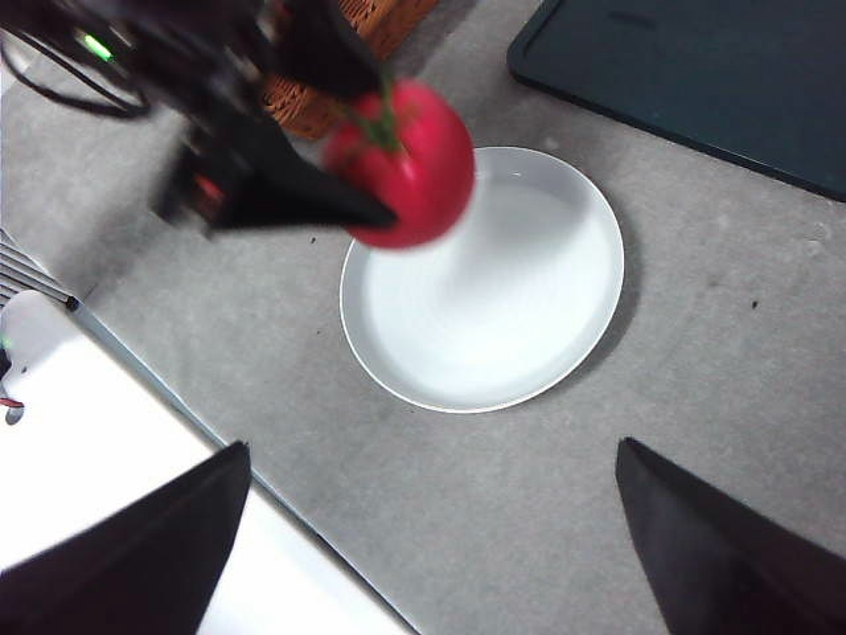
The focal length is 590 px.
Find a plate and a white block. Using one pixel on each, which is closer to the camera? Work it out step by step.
Plate: pixel (529, 319), depth ~ 37.1 cm
White block: pixel (107, 478), depth ~ 43.2 cm
Depths: 37.1 < 43.2
Closer to the camera: plate
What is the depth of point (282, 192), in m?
0.237
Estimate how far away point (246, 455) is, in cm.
12.4
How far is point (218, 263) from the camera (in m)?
0.476
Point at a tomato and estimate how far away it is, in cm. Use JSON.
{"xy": [411, 164], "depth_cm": 25.2}
